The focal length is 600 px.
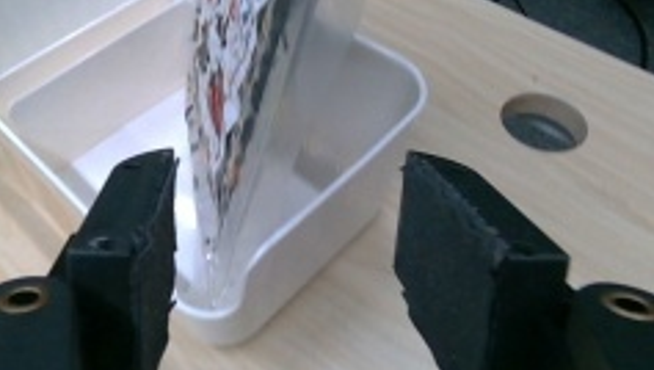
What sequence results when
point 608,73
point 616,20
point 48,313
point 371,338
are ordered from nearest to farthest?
point 48,313 → point 371,338 → point 608,73 → point 616,20

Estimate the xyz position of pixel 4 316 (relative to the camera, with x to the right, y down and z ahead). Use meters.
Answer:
(-0.034, 0.014, 0.060)

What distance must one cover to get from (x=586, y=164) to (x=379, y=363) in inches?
6.83

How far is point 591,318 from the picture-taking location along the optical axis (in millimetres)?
70

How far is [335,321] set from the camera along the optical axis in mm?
298

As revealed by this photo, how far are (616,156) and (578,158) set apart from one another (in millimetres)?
22

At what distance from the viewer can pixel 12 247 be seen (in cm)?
31.0

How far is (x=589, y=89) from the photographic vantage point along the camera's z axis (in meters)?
0.407

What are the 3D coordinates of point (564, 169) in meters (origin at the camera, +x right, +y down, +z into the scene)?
(0.132, -0.009, 0.365)

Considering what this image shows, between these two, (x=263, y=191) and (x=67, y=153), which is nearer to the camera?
(x=263, y=191)

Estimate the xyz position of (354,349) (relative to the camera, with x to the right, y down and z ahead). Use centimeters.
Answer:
(1.1, 7.6, 29.0)

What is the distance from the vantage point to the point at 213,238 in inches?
10.46

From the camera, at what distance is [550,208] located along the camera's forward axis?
348mm

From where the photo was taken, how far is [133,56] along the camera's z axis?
1.108 ft

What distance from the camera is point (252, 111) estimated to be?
8.05 inches

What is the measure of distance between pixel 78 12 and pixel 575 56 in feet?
1.076

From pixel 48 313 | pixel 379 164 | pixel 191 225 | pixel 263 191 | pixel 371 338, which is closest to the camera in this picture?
pixel 48 313

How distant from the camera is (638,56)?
4.726 feet

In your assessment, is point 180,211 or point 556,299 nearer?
point 556,299

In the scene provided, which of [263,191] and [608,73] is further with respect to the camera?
[608,73]

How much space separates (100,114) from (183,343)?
0.147 metres

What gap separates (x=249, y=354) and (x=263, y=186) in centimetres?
9.6

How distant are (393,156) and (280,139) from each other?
0.240ft
